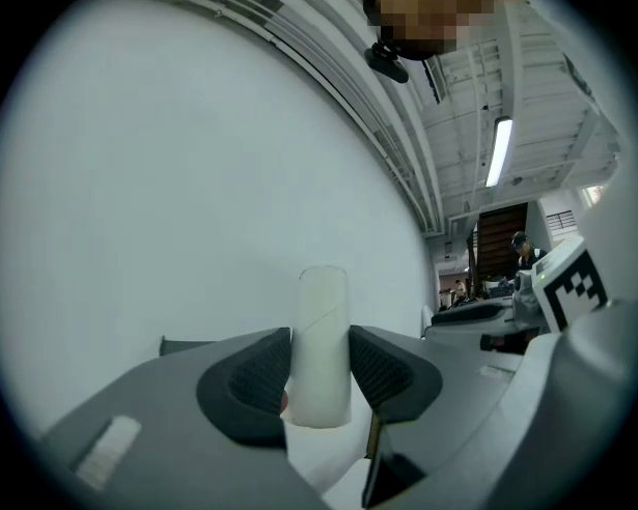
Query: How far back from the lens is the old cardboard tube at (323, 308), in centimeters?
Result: around 9.9 cm
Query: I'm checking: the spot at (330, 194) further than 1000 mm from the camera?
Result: nope
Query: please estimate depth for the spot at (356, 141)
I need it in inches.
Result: around 39.1 in
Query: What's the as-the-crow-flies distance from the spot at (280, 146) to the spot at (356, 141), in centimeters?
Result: around 83.7 cm
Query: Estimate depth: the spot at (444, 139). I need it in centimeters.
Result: around 125.3 cm
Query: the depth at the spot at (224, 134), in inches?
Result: around 12.1 in
